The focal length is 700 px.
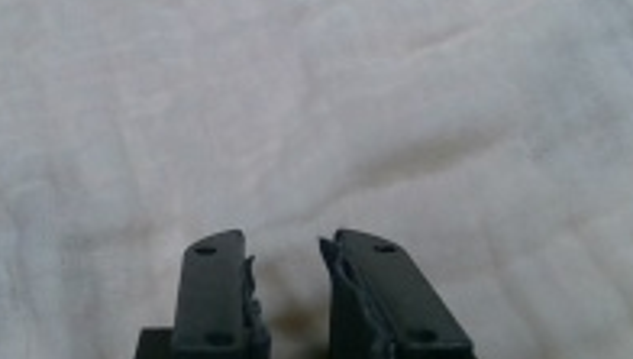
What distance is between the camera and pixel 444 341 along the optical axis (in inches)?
2.76

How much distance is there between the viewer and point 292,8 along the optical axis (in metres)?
0.142

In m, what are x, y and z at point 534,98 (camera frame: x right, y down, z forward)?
(0.038, -0.014, 0.133)

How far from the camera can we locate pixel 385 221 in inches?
4.80

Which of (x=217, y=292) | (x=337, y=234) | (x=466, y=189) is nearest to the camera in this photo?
(x=217, y=292)

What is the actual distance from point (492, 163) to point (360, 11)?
0.131 ft

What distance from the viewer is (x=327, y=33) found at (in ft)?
0.458

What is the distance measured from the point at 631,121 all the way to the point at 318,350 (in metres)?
0.072

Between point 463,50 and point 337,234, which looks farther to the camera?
point 463,50

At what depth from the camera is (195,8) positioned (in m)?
0.142

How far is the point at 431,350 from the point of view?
69 mm

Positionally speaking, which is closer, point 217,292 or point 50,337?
point 217,292

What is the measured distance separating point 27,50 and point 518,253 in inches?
3.95

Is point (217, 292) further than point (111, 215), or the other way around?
point (111, 215)

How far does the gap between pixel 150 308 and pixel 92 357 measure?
0.040 feet

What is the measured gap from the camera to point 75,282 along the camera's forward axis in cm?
11.6

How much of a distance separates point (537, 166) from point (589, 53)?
0.026 m

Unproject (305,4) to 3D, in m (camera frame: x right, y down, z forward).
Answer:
(-0.003, -0.034, 0.143)

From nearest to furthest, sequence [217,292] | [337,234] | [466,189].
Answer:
[217,292], [337,234], [466,189]

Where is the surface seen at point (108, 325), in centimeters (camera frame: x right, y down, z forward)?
(-3.5, 2.4, 11.2)

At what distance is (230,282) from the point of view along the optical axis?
0.082 m

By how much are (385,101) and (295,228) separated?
3.0 cm

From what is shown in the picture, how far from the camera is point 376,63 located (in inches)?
5.37
